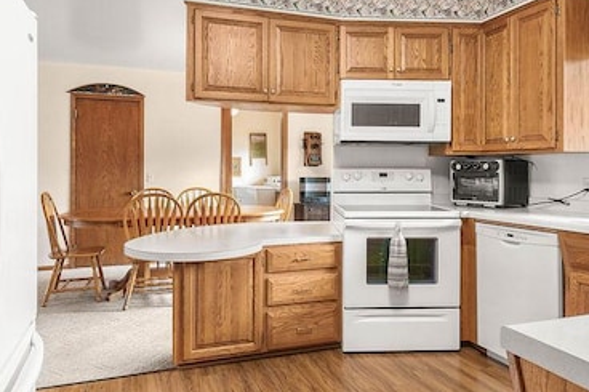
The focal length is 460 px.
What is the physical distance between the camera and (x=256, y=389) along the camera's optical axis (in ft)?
8.10

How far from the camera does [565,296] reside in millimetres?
2346

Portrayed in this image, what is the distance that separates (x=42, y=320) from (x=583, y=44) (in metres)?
4.24

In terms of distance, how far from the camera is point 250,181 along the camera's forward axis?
8.02 m

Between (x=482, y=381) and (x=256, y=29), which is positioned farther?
(x=256, y=29)

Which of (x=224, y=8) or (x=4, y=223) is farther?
(x=224, y=8)

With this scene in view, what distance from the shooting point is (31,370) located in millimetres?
1200

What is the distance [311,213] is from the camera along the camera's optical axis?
710cm

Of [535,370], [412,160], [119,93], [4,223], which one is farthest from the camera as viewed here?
[119,93]

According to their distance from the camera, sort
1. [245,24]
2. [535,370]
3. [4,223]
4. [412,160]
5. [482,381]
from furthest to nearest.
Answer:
[412,160], [245,24], [482,381], [4,223], [535,370]

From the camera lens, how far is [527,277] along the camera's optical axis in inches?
100

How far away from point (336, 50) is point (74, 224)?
2.74m

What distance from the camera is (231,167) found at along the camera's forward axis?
6.35 m

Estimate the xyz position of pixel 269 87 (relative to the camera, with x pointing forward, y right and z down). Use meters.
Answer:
(3.05, -0.16, -0.73)

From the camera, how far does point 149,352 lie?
3020 mm

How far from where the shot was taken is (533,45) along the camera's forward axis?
2.82 m

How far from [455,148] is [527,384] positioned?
2.73m

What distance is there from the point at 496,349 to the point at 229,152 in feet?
14.3

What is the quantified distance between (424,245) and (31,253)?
228cm

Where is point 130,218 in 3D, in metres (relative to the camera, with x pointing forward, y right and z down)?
(3.92, -1.36, 0.18)

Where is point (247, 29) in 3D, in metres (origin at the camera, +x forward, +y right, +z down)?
(2.99, -0.31, -1.09)

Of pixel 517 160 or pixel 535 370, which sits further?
pixel 517 160

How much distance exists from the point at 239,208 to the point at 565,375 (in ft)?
11.5
